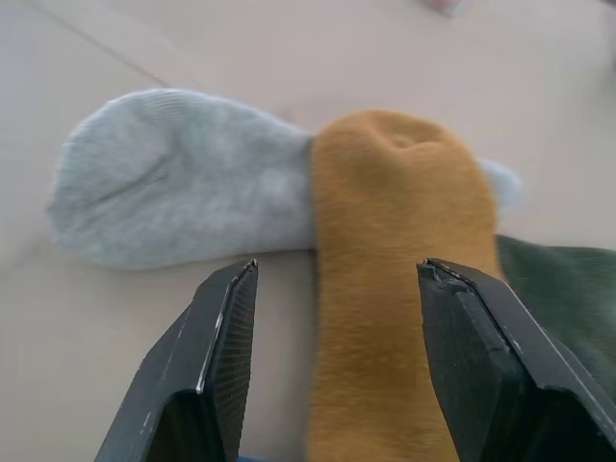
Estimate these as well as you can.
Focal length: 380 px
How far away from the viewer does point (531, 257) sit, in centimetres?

about 16.6 cm

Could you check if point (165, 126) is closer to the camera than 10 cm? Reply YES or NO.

NO

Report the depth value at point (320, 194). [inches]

about 5.5 in

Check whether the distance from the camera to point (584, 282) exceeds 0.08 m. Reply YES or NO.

YES

